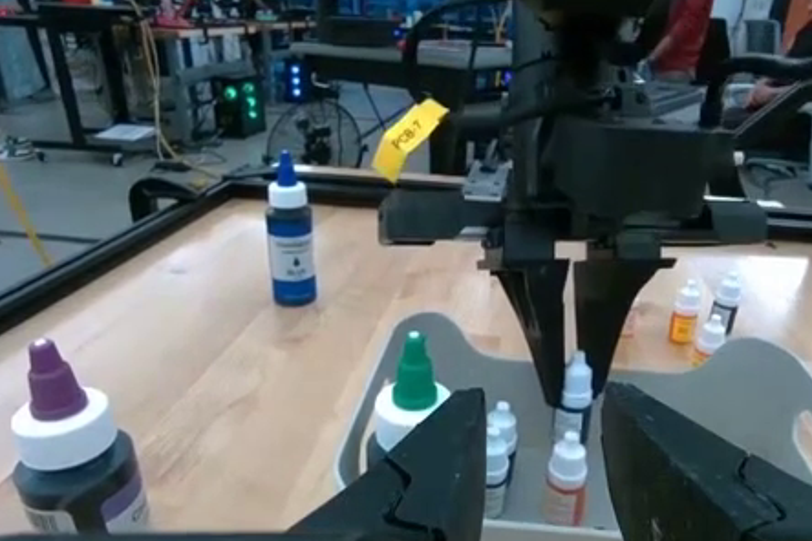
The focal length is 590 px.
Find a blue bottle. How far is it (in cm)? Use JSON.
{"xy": [289, 214], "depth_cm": 43.2}
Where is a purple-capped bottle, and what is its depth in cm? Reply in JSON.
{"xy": [74, 476], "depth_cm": 18.4}
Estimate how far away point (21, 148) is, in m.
3.491
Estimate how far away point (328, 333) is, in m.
0.428
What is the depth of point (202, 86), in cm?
372.2
